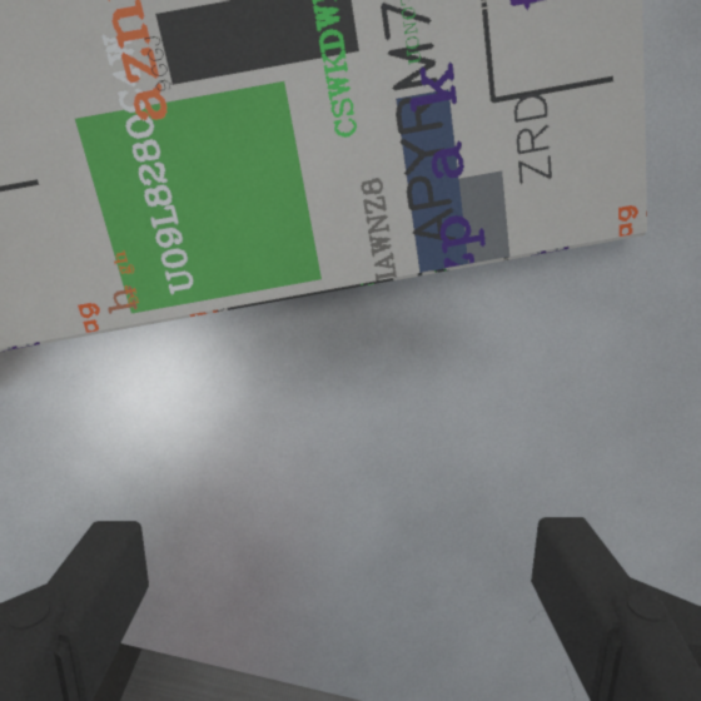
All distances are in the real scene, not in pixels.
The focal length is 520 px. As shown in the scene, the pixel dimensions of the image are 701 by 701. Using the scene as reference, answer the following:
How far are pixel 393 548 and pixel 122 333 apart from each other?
11.3cm

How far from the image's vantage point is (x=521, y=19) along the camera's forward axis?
128 mm

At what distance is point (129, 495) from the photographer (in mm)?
167

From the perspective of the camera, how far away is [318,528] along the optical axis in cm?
17.3

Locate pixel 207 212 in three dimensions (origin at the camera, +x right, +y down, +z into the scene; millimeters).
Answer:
(-38, -36, 136)

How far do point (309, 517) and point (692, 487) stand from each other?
13.1cm

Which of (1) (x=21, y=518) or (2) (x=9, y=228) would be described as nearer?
(2) (x=9, y=228)

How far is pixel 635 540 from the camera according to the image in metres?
0.180

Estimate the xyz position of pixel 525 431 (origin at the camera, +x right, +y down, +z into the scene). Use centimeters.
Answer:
(5.7, 2.6, 16.8)

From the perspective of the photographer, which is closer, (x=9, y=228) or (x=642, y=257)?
(x=9, y=228)

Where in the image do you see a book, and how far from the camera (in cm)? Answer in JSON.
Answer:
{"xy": [301, 148], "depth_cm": 13.3}

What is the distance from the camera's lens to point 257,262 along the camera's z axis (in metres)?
0.140

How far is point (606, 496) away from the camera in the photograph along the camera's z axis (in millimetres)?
175

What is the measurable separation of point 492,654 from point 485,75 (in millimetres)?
192

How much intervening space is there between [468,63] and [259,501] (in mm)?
141

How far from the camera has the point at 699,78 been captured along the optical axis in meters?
0.143

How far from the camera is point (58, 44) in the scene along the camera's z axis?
4.89 inches
